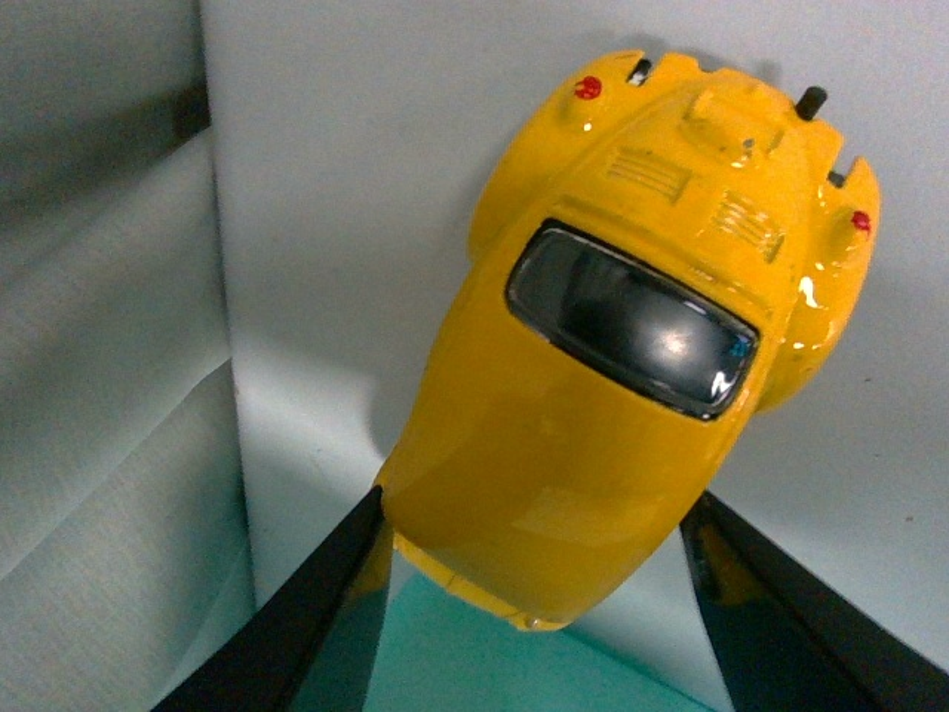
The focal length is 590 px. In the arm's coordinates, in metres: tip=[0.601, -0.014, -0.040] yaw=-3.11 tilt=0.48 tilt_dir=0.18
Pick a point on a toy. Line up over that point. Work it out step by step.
Toy: at (670, 244)
Spot straight below the gripper: (525, 489)
Offset right in the image ≈ 0.016 m
Offset up in the image ≈ 0.051 m
Image right, in the arm's axes = (cos(yaw), sin(yaw)) = (cos(-3.11), sin(-3.11)) = (-1.000, -0.032)
Image up, in the arm's axes = (-sin(yaw), cos(yaw)) = (0.032, -1.000)
Move = offset right * image right + offset up * image up = 0.016 * (-1.000, -0.032) + 0.051 * (0.032, -1.000) = (-0.014, -0.052) m
New position = tip + move = (0.601, -0.014) + (-0.014, -0.052) = (0.587, -0.066) m
Length of the move = sqrt((-0.014)^2 + (-0.052)^2) = 0.054 m
Lined up to begin with (within 0.02 m)? 0.054 >= 0.02, so no
